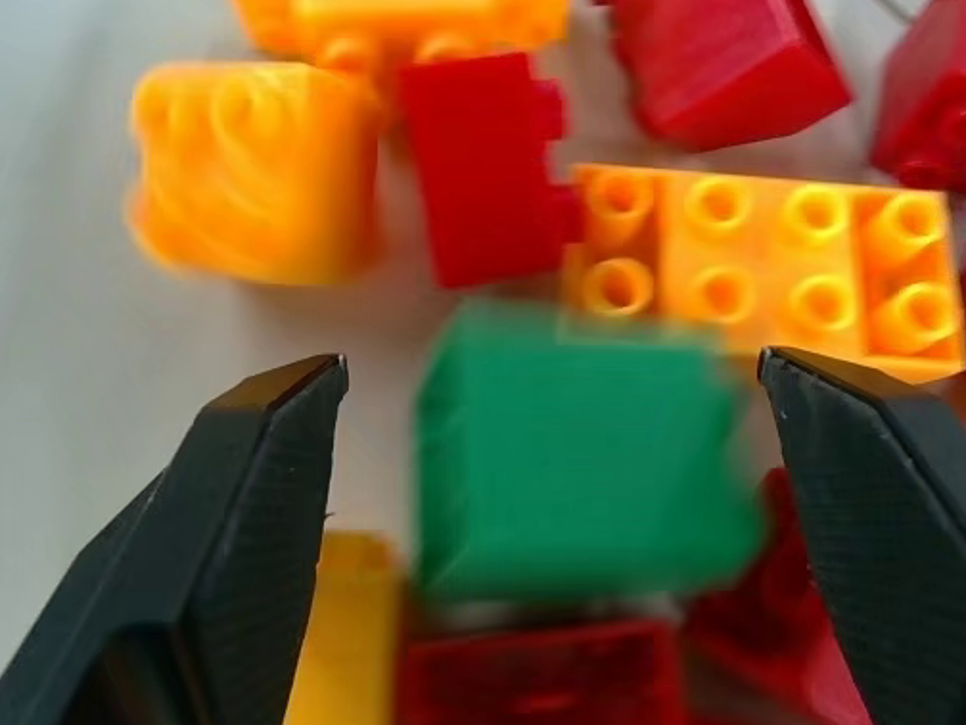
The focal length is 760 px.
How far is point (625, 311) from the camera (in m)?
0.110
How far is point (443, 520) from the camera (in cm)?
9.3
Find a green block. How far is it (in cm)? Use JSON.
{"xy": [581, 459], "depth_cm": 8.9}
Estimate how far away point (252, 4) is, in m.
0.123
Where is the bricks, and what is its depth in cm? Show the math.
Location: (754, 269)
Edge pixels: (567, 253), (957, 289)
Span in pixels = √((957 - 567)² + (289 - 253)²) = 392 px
Actual span ≈ 5.8 cm
Distance from the camera = focal length × actual span / span in pixels = 760 × 5.8 / 392 = 11.2 cm
